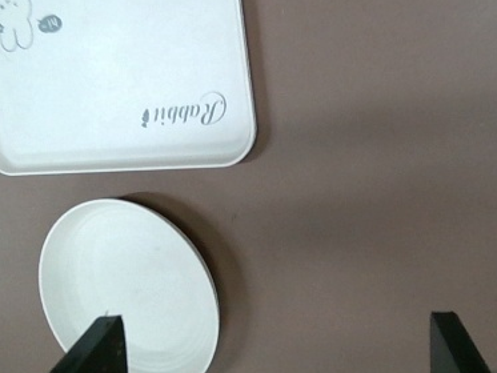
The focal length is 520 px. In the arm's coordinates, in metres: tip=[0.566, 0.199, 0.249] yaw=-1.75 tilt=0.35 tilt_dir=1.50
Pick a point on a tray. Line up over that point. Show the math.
Tray: pixel (111, 33)
Where the gripper would land: (406, 166)
Error right in the image ≈ -0.261 m
Error up in the image ≈ 0.105 m
Image right, in the arm's axes = (cos(yaw), sin(yaw)) = (cos(-1.75), sin(-1.75)) = (-0.178, -0.984)
Image up, in the arm's axes = (-sin(yaw), cos(yaw)) = (0.984, -0.178)
Move = error right × image right + error up × image up = -0.261 × (-0.178, -0.984) + 0.105 × (0.984, -0.178) = (0.150, 0.238) m
Goal = tip + move = (0.566, 0.199) + (0.150, 0.238) = (0.716, 0.437) m
Distance to move = √(0.150² + 0.238²) = 0.281 m
Lined up before moving (within 0.02 m)? 0.281 ≥ 0.02, so no
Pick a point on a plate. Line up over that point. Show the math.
Plate: pixel (129, 297)
Where the gripper would land: (406, 166)
Error right in the image ≈ -0.262 m
Error up in the image ≈ -0.145 m
Image right, in the arm's axes = (cos(yaw), sin(yaw)) = (cos(-1.75), sin(-1.75)) = (-0.178, -0.984)
Image up, in the arm's axes = (-sin(yaw), cos(yaw)) = (0.984, -0.178)
Move = error right × image right + error up × image up = -0.262 × (-0.178, -0.984) + (-0.145) × (0.984, -0.178) = (-0.096, 0.284) m
Goal = tip + move = (0.566, 0.199) + (-0.096, 0.284) = (0.470, 0.483) m
Distance to move = √((-0.096)² + 0.284²) = 0.300 m
Lined up before moving (within 0.02 m)? 0.300 ≥ 0.02, so no
